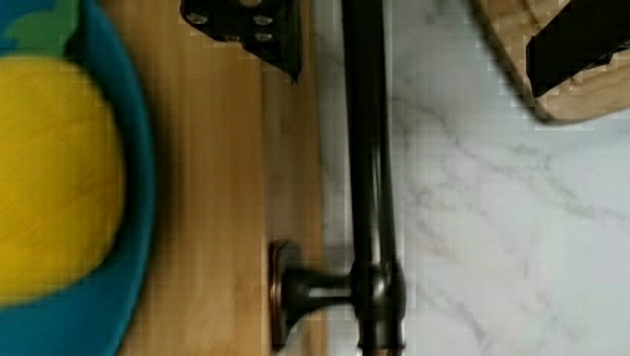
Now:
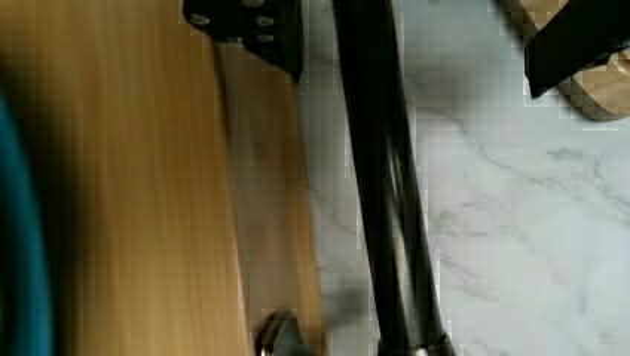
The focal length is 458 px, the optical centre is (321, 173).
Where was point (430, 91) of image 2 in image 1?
[421, 94]
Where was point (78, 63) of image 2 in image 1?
[173, 54]
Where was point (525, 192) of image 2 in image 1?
[488, 178]
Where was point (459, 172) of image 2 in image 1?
[439, 159]
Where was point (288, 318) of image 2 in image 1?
[293, 247]
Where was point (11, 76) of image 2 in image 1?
[130, 59]
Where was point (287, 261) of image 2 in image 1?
[297, 209]
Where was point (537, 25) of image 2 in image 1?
[507, 49]
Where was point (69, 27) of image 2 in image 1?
[169, 31]
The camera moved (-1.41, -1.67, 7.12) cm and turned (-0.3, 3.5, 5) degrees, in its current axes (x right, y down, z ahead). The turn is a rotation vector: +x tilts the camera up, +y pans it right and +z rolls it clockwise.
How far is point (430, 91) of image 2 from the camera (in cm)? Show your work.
Same point in image 1: (421, 94)
Lens distortion: small
With the camera's turn undone = (421, 94) rotated by (0.3, -3.5, -5) degrees = (385, 85)
Parallax in x = 385 - 430 = -45 px
Pixels from centre = 385 - 321 = 64 px
Depth = (focal length * move right - pixels from centre * move ahead) / parallax = (458 * (-1.41) - 64 * 7.12) / (-45) = (-645.78 - 455.68) / (-45) = -1101.46 / (-45) = 24.5 cm
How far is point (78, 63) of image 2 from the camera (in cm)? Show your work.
Same point in image 1: (173, 54)
Lens distortion: small
With the camera's turn undone = (173, 54) rotated by (0.3, -3.5, -5) degrees = (131, 64)
Parallax in x = 131 - 78 = 53 px
Pixels from centre = 131 - 321 = -190 px
Depth = (focal length * move right - pixels from centre * move ahead) / parallax = (458 * (-1.41) - (-190) * 7.12) / 53 = (-645.78 - (-1352.8)) / 53 = 707.02 / 53 = 13.3 cm
